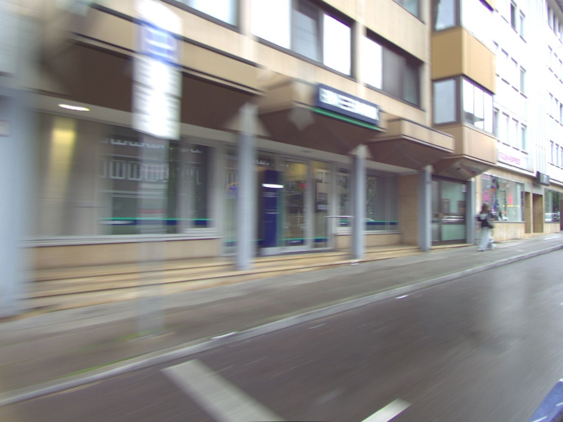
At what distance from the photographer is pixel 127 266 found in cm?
600

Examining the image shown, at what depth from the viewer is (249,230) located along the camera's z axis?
6.92 m

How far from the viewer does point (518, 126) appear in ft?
57.6

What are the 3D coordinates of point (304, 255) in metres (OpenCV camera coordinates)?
(0.53, 0.98, 8.09)

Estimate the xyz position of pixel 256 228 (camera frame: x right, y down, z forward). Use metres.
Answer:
(-0.59, 0.41, 8.45)

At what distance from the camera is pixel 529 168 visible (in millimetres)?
17468

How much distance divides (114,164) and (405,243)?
9318 millimetres

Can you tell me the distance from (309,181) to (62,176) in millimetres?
5622

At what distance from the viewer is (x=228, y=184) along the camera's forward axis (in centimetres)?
786

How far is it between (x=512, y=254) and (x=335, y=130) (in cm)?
699

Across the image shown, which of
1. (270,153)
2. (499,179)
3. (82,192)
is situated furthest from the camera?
(499,179)

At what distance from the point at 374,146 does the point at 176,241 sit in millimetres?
5628

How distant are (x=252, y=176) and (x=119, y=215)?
9.60 ft

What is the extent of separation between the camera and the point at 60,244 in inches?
226

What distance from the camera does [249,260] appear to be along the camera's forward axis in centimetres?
691

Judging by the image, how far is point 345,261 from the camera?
863 cm

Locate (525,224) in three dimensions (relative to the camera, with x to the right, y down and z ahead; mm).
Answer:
(12429, 656, 17472)

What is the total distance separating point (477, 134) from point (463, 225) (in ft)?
12.4

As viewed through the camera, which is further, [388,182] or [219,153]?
[388,182]

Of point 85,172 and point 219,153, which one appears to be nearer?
point 85,172

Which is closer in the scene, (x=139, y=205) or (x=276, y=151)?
(x=139, y=205)

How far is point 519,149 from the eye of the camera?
17.3 m

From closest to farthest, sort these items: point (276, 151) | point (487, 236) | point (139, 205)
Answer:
point (139, 205), point (276, 151), point (487, 236)
